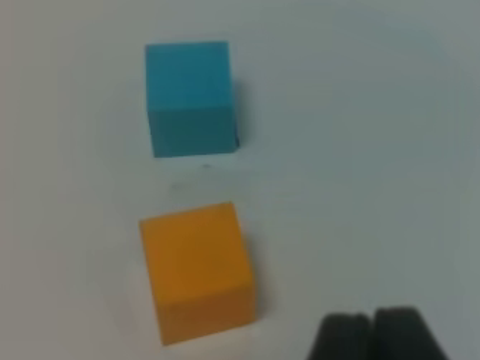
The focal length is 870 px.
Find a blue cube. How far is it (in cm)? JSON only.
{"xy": [186, 76], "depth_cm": 42.0}
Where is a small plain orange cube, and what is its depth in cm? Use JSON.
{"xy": [204, 286], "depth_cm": 35.1}
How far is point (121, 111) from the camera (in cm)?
45.5
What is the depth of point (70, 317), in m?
0.382
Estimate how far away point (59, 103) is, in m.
0.454
